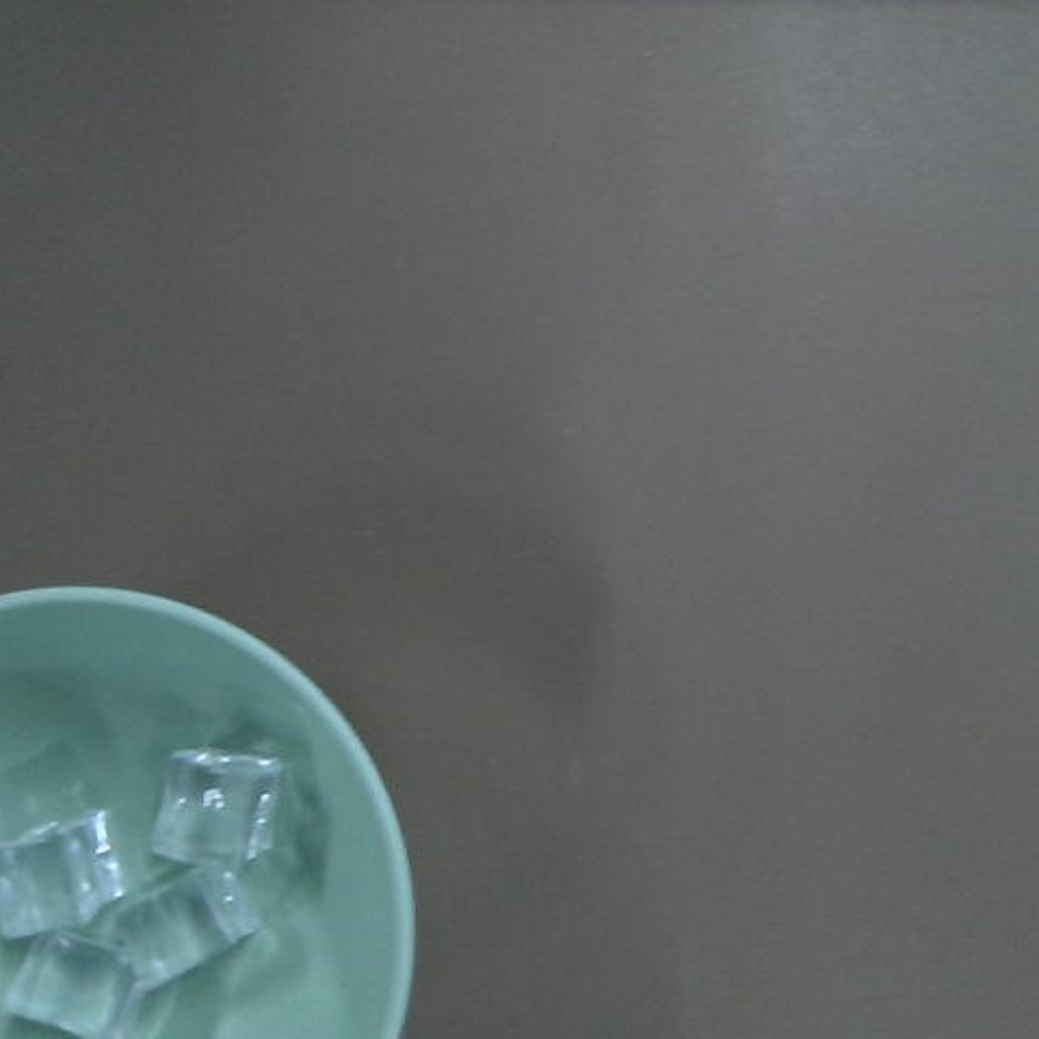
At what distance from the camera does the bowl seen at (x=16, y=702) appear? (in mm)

233 millimeters, roughly.

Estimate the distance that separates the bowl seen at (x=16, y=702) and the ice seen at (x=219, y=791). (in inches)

Close to 2.0 inches.

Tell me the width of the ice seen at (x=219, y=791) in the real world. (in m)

Looks like 0.026 meters.

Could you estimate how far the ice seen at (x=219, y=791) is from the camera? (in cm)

I'd say 24.4 centimeters.

